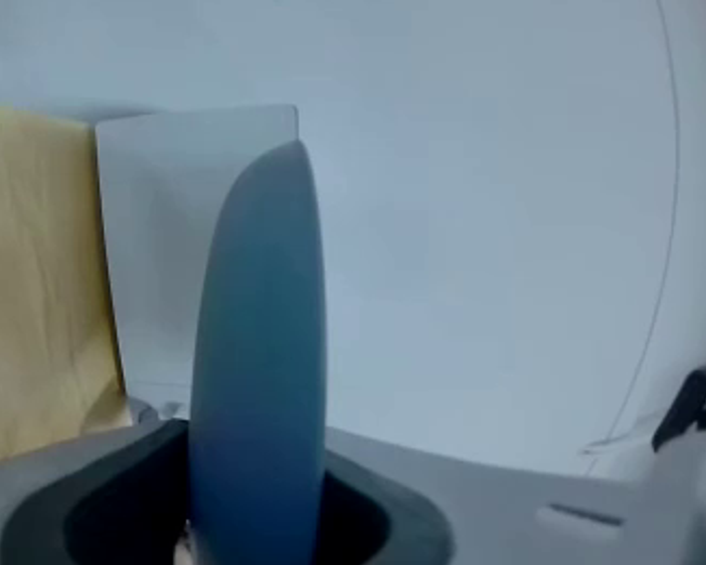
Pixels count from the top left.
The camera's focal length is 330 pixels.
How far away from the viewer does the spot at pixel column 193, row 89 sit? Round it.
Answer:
21 inches
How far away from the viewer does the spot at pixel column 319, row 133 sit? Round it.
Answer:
24 inches
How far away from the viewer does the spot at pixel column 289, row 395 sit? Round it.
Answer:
3 inches
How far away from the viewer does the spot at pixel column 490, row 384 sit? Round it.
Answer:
35 inches
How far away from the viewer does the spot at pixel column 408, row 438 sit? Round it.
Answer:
35 inches
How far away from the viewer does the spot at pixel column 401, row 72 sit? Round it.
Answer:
24 inches
